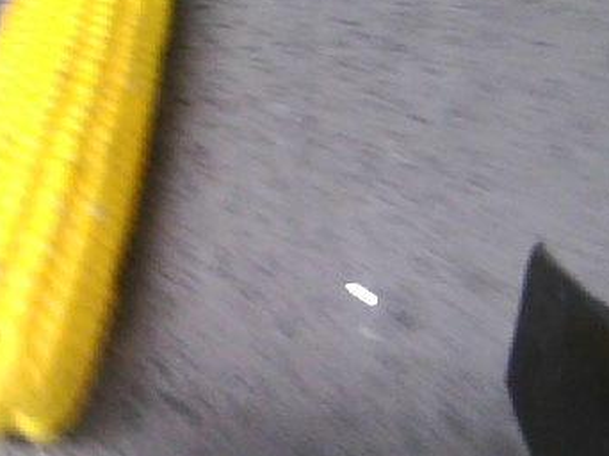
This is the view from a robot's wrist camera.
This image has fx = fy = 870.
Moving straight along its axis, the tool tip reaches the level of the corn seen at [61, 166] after 4 inches.
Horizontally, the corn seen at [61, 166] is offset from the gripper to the left.
